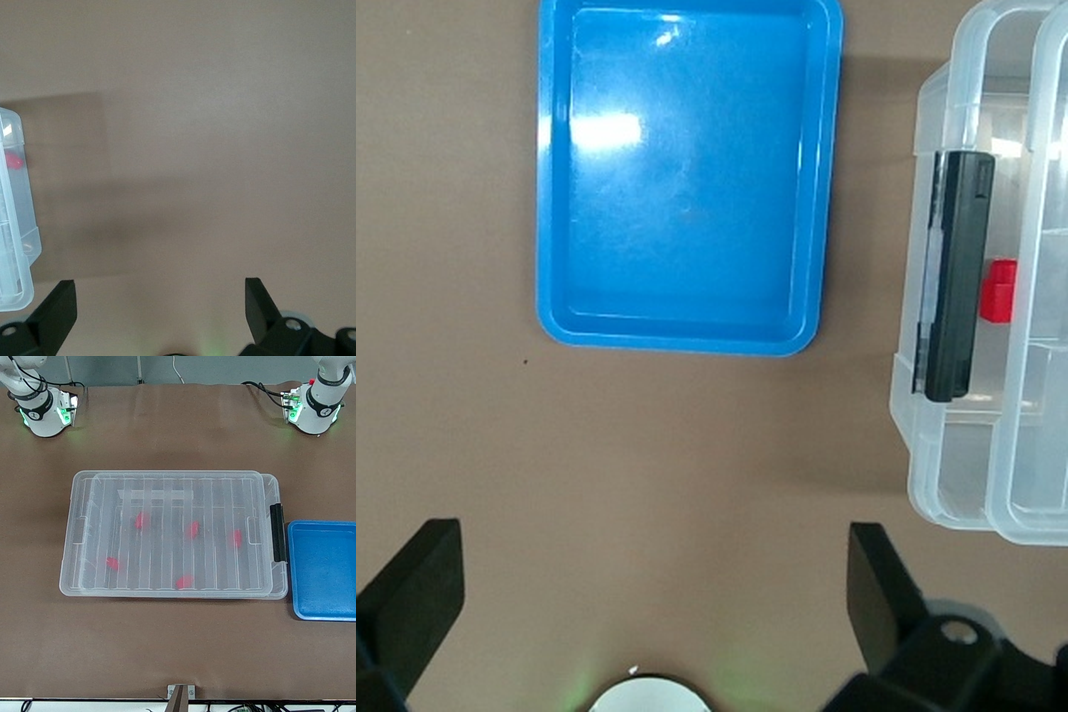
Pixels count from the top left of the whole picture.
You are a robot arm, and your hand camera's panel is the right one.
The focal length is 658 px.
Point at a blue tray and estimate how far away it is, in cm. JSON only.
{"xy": [554, 156], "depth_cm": 59.2}
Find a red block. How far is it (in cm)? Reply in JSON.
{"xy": [1001, 288], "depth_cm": 59.3}
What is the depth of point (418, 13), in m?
0.590
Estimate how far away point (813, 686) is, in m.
0.721
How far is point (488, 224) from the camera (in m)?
0.626
